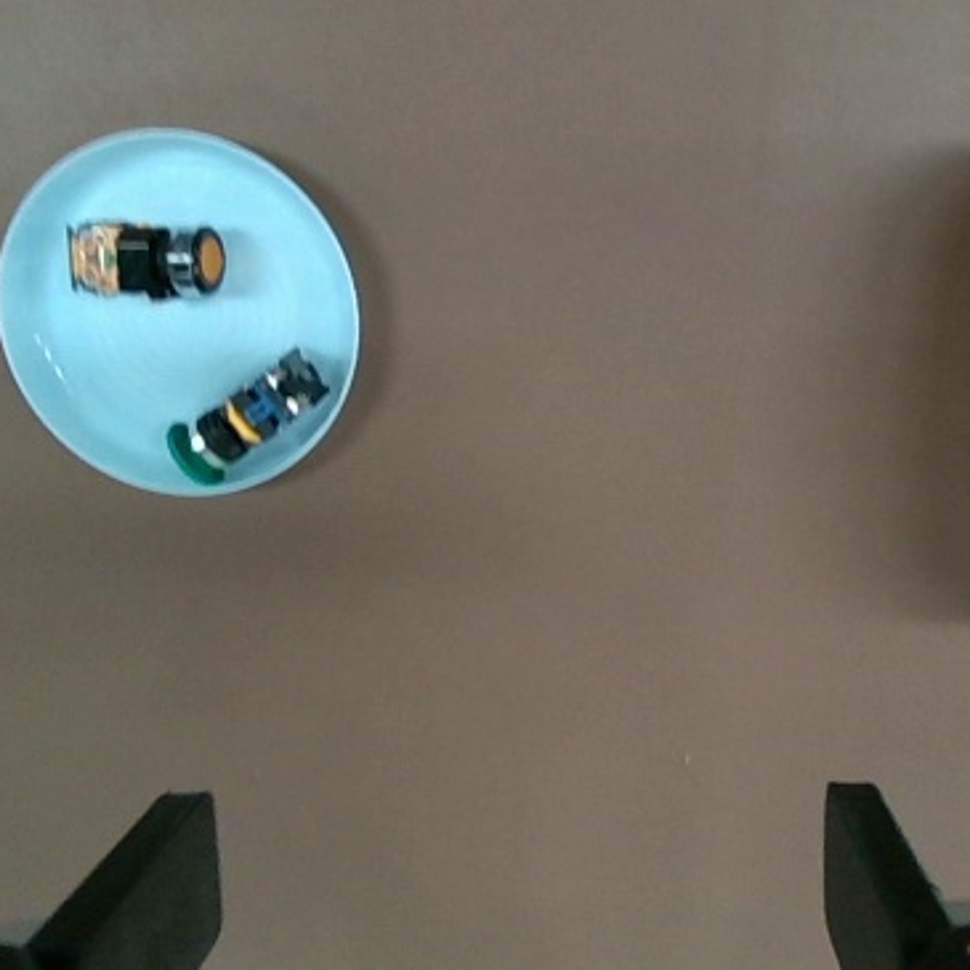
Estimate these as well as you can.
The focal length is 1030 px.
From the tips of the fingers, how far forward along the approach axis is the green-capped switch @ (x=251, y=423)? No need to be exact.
14in
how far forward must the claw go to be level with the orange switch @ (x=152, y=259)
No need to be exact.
13in
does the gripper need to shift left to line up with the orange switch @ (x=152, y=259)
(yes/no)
yes
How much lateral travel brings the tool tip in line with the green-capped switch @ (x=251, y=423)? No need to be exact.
6in to the left
